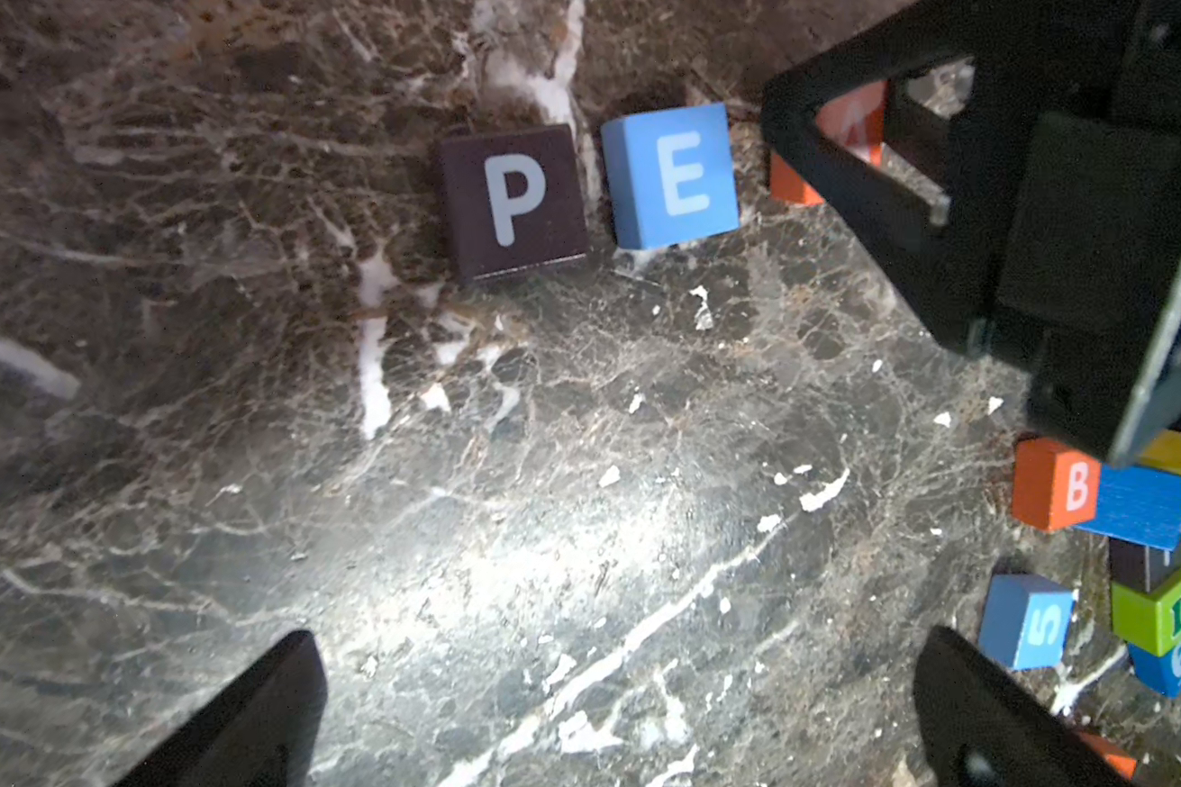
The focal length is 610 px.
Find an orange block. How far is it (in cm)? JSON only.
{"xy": [1055, 500], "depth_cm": 23.2}
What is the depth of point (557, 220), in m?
0.136
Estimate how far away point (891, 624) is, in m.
0.222
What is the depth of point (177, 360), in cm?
12.2
